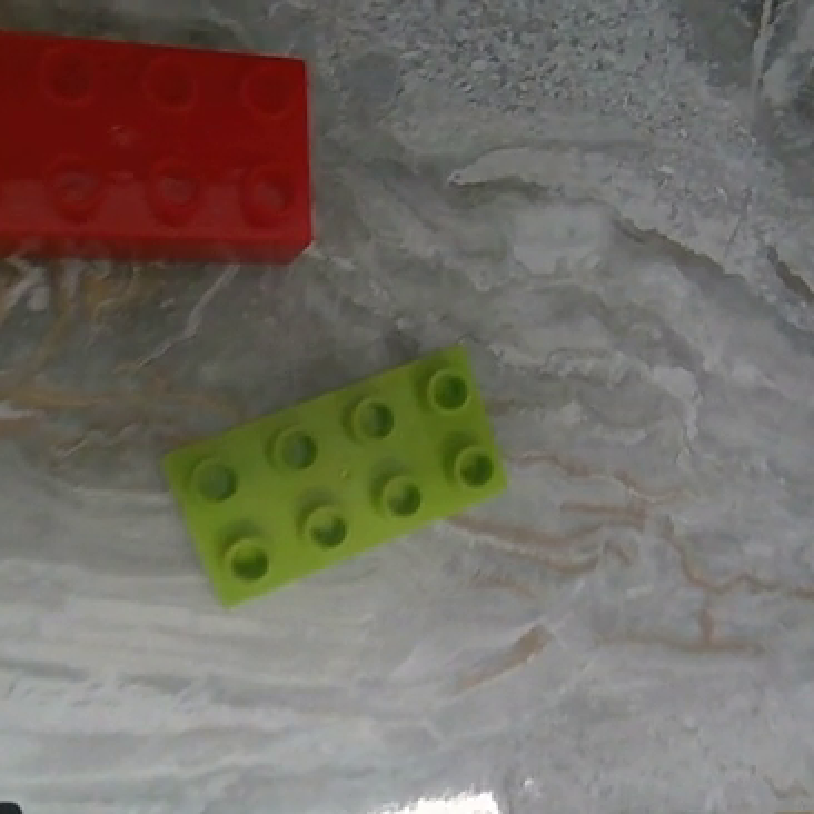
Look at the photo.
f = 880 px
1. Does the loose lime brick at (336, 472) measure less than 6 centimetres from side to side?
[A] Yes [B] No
A
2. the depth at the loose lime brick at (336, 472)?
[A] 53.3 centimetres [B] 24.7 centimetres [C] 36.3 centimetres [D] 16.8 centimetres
D
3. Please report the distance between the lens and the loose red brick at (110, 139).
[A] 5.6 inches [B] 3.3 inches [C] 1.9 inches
A
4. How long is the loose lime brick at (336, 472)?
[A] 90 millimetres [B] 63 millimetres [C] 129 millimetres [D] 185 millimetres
B
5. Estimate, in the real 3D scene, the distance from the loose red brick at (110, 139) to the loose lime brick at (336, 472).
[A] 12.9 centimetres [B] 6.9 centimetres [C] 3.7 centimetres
B
